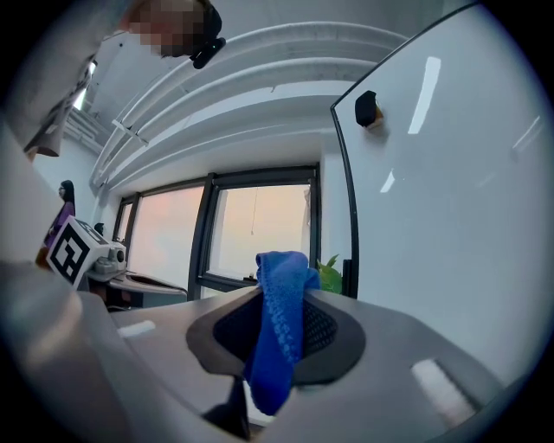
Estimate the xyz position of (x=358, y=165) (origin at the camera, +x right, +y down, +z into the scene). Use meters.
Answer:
(0.216, -0.145, 0.299)

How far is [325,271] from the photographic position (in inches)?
11.76

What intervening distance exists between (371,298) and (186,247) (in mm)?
1283

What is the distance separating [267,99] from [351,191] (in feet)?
2.54

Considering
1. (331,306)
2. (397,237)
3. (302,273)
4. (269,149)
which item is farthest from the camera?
(269,149)

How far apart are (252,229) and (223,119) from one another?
0.83 meters

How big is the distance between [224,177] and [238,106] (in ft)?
1.79

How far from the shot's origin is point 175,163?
0.91 meters

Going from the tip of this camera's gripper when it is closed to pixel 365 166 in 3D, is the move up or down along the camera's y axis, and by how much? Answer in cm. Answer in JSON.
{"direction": "up", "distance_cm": 18.9}

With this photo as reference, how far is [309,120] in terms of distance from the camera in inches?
26.41

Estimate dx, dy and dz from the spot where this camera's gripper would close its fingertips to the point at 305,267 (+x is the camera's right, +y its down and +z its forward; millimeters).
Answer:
(31, -12, 1)

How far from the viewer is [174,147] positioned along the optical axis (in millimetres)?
947

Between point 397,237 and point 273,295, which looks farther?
point 397,237

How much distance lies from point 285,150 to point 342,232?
2.032 feet

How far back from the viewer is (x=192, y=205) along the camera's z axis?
1097 mm

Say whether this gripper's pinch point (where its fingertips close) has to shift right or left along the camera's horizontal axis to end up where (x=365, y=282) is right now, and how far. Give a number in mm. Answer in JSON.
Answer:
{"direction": "right", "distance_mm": 202}

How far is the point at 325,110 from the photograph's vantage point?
2.139 ft

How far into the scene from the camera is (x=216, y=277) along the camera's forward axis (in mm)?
846

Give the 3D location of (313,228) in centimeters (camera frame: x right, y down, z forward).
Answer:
(22.4, 5.3, 78.5)

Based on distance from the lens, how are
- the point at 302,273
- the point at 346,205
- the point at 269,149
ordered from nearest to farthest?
1. the point at 302,273
2. the point at 346,205
3. the point at 269,149

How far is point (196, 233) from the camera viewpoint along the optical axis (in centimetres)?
92.6

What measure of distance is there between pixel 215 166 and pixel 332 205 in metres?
0.95

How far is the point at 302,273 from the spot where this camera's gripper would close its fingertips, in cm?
2.9

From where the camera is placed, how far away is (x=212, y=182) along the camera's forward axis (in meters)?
1.02

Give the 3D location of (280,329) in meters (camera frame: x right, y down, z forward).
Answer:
(0.002, 0.076, 0.075)

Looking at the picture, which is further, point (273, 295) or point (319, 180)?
point (319, 180)
